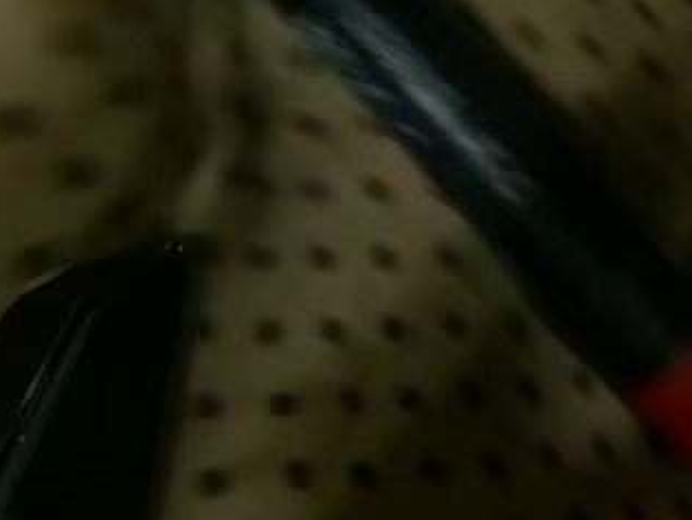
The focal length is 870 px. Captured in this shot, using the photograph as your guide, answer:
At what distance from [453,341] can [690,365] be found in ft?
0.11

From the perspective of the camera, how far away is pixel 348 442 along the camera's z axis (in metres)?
0.12

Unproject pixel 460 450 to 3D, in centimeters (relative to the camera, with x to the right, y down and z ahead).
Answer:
(1.5, 2.5, 11.7)

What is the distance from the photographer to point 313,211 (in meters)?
0.12

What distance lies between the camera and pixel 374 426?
0.377ft

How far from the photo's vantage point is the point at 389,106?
0.376ft

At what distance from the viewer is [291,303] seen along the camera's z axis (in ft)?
0.39

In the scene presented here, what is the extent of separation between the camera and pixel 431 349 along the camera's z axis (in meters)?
0.12

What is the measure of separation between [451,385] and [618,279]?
2.8 centimetres

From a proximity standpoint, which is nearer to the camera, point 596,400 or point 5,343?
point 5,343

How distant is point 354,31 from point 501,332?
47 millimetres

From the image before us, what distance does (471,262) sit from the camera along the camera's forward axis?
12.5 cm

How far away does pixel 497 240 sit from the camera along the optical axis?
0.390 ft

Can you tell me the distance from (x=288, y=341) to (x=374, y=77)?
3.7 cm

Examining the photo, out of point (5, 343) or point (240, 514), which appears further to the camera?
point (240, 514)

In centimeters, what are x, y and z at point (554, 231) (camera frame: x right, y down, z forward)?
(2.9, -0.4, 11.8)

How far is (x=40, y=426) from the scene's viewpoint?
0.07 metres

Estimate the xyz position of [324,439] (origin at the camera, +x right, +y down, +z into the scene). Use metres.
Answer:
(-0.003, 0.023, 0.115)

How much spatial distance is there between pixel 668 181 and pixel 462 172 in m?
0.03
